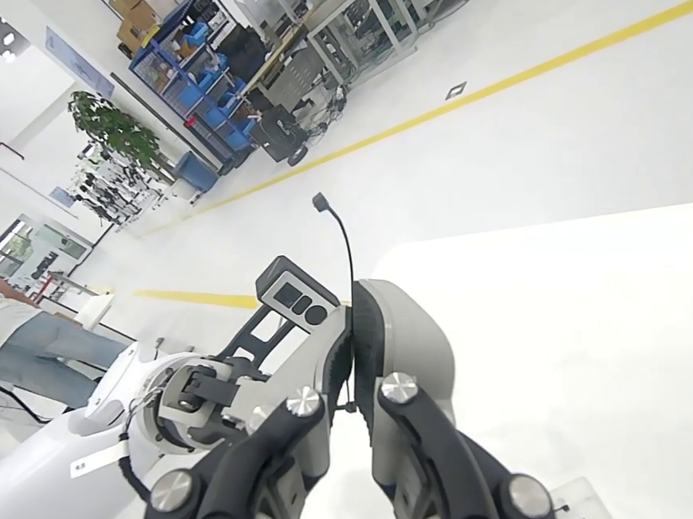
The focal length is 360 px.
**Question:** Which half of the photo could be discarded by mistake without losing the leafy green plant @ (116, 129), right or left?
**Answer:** right

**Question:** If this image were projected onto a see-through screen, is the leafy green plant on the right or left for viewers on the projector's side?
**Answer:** left

